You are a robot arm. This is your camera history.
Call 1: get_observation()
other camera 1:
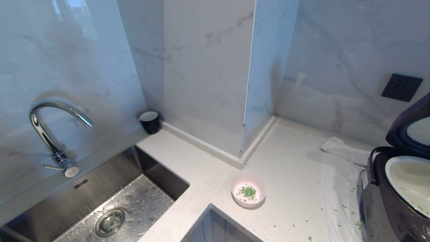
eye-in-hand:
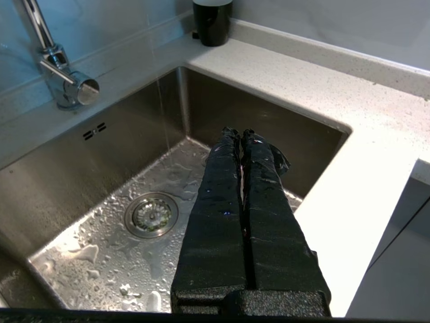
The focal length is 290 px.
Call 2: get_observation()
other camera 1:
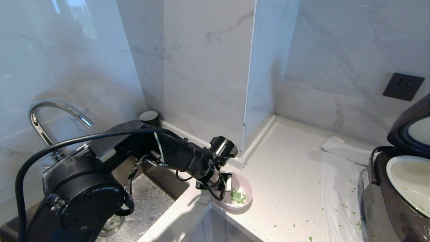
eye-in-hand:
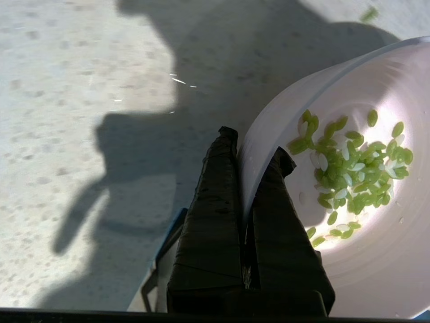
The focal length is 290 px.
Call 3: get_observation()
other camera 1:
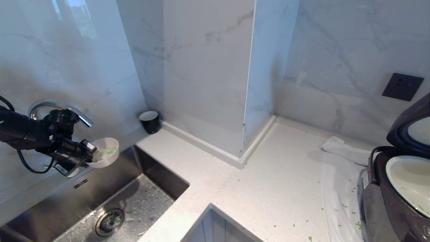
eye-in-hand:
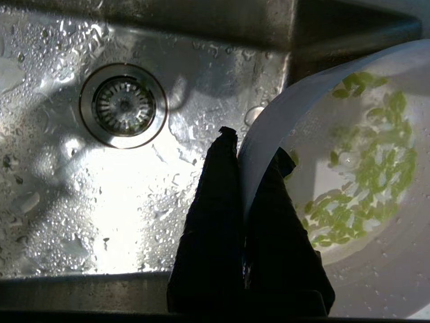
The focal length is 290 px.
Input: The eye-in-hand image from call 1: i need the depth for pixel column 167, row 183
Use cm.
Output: 68.6
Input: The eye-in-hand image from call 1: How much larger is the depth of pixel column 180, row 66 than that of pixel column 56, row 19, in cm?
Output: 14.8
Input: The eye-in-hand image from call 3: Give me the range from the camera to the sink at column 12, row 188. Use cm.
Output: 39.6
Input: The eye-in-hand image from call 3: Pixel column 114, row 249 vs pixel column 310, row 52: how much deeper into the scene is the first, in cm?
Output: 8.0
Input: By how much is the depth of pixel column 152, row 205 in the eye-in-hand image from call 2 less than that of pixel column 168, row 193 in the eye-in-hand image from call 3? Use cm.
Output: 28.6
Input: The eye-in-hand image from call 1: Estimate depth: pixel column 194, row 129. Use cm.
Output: 74.6
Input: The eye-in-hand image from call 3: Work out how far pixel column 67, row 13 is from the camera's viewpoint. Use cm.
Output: 35.6
